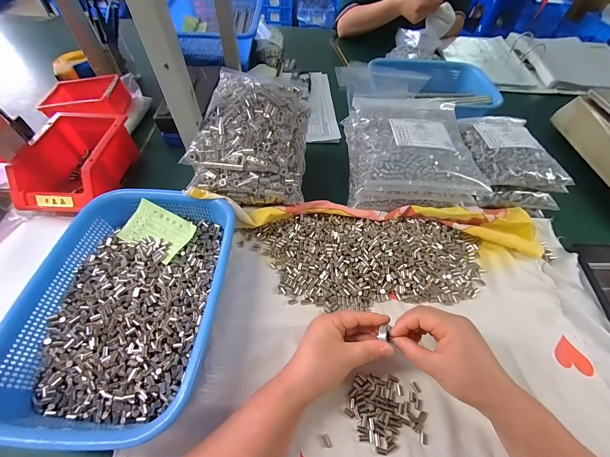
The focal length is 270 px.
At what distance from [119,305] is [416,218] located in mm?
442

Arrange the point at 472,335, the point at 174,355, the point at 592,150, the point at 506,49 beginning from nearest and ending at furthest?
the point at 472,335
the point at 174,355
the point at 592,150
the point at 506,49

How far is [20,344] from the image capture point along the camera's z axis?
0.926 ft

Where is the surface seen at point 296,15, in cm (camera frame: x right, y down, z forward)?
(-6.9, -185.4, 233.7)

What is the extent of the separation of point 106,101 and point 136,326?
47.4 cm

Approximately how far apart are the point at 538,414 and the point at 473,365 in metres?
0.06

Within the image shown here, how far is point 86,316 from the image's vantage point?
312 mm

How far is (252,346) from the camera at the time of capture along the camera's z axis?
34.1 centimetres

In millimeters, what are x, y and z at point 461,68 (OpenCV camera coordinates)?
(407, -415, 698)

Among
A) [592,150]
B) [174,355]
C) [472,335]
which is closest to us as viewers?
[472,335]

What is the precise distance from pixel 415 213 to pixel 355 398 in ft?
0.93

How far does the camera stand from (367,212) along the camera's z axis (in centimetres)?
43.0

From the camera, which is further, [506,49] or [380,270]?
[506,49]

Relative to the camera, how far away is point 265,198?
0.41 meters

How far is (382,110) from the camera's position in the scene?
46.7cm

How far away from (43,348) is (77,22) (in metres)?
0.64

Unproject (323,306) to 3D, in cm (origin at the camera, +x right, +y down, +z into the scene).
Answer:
(2.6, 10.8, 37.2)

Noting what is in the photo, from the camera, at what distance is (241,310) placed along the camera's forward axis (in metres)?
0.37

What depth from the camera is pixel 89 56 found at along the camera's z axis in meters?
0.60

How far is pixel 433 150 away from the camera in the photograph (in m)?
0.42

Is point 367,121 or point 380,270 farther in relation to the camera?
point 367,121

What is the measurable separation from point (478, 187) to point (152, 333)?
0.49 m

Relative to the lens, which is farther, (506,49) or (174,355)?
(506,49)
